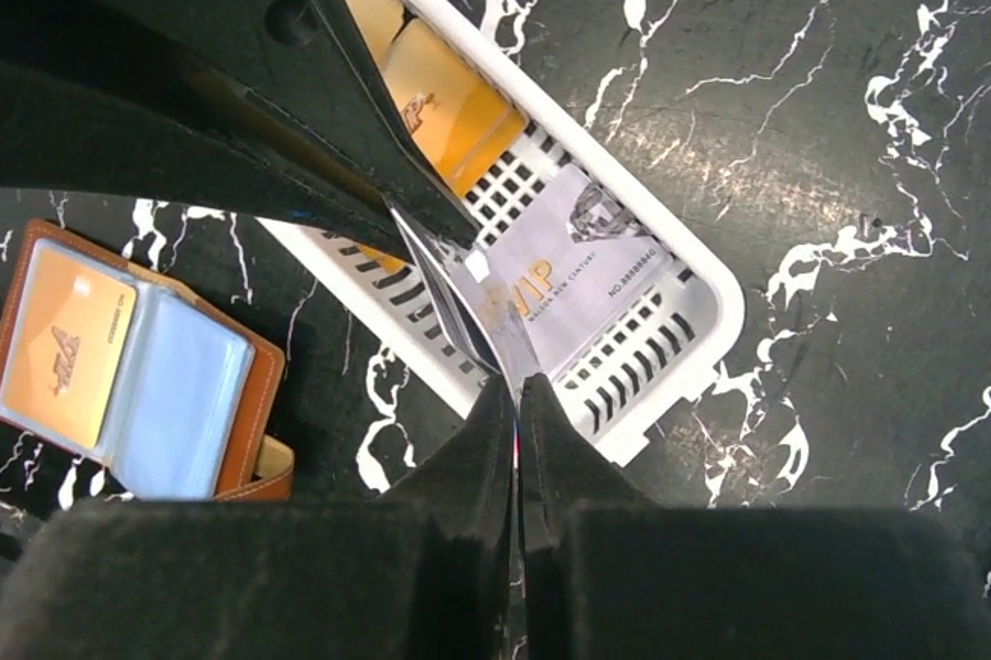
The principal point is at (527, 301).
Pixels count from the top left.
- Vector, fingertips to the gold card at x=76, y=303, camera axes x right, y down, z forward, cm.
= (-21.0, -1.8, 15.8)
